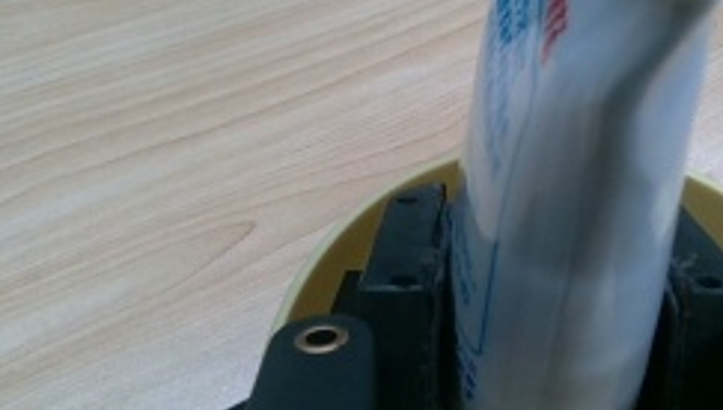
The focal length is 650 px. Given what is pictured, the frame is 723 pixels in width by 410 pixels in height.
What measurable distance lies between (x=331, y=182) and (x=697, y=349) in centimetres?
17.4

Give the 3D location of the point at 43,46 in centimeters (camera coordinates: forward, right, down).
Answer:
(29.4, -13.2, -6.7)

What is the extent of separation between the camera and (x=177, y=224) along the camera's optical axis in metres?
0.234

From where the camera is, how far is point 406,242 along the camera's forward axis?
8.8cm

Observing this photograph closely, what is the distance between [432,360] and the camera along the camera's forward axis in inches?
3.13

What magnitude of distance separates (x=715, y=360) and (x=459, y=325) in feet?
0.102

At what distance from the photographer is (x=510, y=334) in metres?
0.070

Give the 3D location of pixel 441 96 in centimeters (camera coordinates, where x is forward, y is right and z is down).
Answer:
(25.4, 3.2, -4.3)

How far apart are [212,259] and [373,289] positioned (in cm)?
15.4

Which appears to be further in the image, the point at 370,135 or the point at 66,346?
the point at 370,135

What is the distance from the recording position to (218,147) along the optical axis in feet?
0.826

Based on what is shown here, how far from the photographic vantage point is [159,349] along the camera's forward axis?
0.209 metres

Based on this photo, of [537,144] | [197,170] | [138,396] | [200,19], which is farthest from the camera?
[200,19]

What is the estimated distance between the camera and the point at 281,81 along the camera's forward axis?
268 mm

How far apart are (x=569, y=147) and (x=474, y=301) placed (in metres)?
0.024

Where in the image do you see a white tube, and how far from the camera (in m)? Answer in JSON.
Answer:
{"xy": [569, 158], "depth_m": 0.058}

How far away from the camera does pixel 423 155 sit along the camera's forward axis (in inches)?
9.39

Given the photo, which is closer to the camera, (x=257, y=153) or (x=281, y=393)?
(x=281, y=393)
